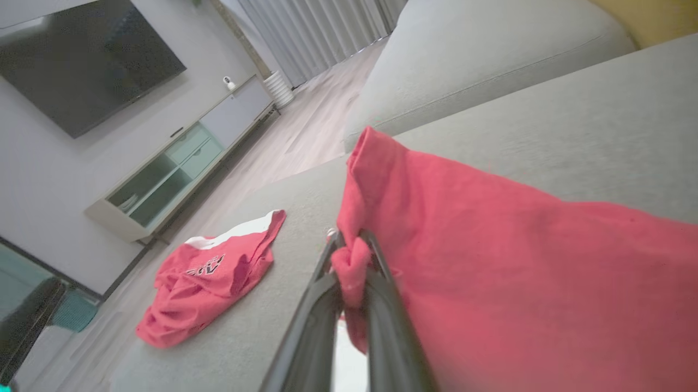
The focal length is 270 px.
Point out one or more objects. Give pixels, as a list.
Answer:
- red-and-white jersey [491,239]

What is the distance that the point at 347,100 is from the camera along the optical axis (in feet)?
6.841

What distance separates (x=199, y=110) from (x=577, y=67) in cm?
304.2

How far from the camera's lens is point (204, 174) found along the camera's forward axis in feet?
7.328

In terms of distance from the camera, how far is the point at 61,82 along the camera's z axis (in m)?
1.712

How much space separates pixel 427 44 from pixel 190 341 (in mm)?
784

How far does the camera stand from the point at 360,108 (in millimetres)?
665

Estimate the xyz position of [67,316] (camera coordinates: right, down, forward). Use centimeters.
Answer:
(-175.7, 61.2, 159.2)

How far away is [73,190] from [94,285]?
65.7cm

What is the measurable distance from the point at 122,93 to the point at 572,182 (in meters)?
2.834

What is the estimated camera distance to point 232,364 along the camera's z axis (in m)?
0.263

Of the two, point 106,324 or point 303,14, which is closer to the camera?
point 106,324

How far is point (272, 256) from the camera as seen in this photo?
34.3cm

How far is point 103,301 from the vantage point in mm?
1811

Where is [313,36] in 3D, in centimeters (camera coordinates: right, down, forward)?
(-45.7, -234.6, 342.2)

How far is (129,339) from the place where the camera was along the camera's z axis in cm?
126.2

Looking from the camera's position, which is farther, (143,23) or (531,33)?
(143,23)

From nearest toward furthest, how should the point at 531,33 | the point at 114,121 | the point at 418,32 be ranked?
the point at 531,33 < the point at 418,32 < the point at 114,121
